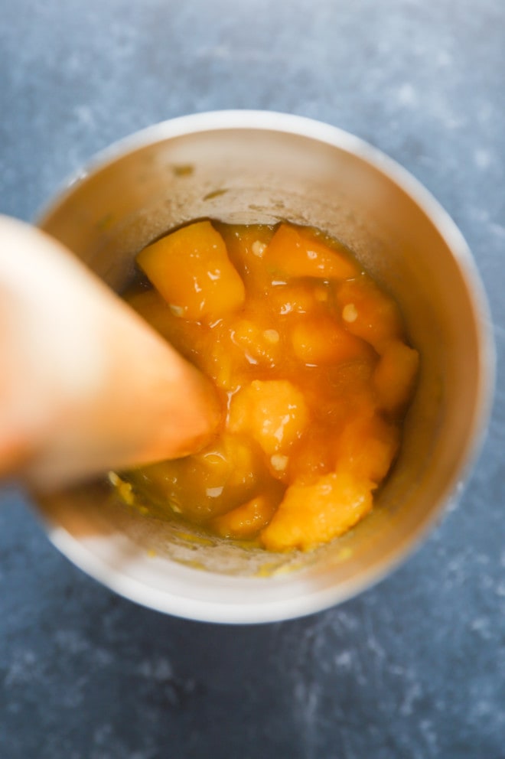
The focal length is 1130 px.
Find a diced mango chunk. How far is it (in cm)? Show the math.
Location: (317, 512)
Opposite edges: (262, 541), (369, 484)
Size in pixels = √((369 − 262)² + (541 − 484)²) = 121 px
Physical size ≈ 2.8 cm
Distance = focal length × physical size / size in pixels = 1130 × 2.8 / 121 = 26.1 cm
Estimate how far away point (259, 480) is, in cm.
27.6
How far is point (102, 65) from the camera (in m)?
0.323
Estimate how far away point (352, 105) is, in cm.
32.1
